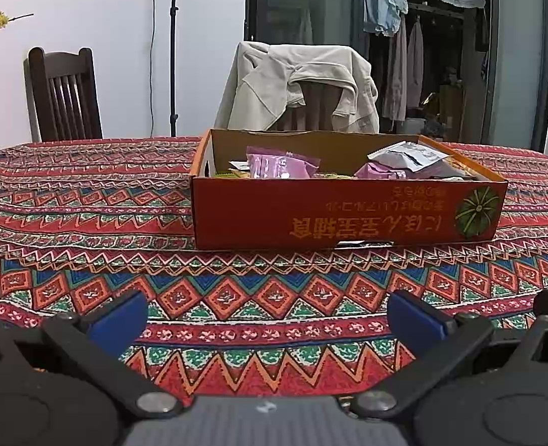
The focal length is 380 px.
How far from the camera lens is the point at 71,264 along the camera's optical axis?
301mm

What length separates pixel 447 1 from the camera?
8.257ft

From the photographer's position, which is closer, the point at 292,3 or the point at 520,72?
the point at 292,3

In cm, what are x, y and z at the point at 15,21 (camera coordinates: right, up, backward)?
(-61.9, 47.0, -64.3)

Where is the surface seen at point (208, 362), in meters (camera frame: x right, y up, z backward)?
(-0.040, -0.085, -0.216)

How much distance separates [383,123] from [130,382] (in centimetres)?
375.8

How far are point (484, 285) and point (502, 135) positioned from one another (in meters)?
2.649

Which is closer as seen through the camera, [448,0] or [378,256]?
[378,256]

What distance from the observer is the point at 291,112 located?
1.310m

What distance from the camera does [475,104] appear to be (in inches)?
132.78

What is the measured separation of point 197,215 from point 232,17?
181.3 centimetres

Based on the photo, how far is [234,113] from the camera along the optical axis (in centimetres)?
125.5

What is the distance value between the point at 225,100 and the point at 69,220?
101.3cm

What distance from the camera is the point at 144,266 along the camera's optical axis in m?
0.310

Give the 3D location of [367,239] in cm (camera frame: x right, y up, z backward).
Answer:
(8.9, -1.6, -35.4)

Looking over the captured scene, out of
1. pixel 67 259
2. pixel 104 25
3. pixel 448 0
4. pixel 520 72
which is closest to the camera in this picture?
pixel 67 259

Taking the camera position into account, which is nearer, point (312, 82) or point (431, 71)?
point (312, 82)

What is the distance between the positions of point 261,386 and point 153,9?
1877mm

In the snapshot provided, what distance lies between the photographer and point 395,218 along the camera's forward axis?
0.347 m

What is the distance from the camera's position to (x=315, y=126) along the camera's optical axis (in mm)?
1338

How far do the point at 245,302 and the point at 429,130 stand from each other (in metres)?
4.011

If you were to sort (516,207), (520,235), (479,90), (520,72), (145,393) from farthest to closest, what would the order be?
(479,90) → (520,72) → (516,207) → (520,235) → (145,393)

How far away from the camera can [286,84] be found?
1250mm
